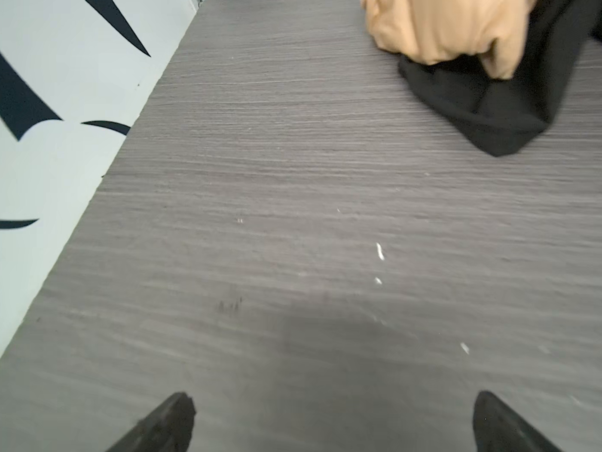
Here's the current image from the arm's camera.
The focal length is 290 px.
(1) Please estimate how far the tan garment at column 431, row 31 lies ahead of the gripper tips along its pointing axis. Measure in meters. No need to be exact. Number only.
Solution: 0.19
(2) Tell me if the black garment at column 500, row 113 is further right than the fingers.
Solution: yes
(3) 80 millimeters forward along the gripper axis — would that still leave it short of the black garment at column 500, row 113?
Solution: yes
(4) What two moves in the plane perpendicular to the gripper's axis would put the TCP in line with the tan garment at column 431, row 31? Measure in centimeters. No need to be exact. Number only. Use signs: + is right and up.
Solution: (8, 12)
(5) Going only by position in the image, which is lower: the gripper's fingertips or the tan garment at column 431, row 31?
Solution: the gripper's fingertips
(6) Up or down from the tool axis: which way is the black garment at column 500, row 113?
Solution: up
